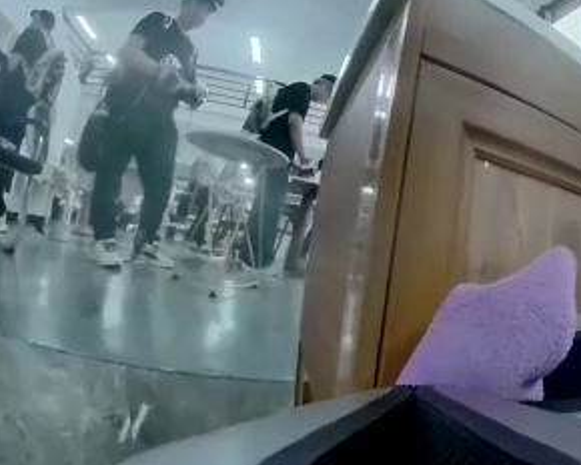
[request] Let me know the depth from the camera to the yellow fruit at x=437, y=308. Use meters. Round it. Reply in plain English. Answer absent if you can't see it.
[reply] absent
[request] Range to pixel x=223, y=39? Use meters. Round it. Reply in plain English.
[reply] The depth is 5.94 m.
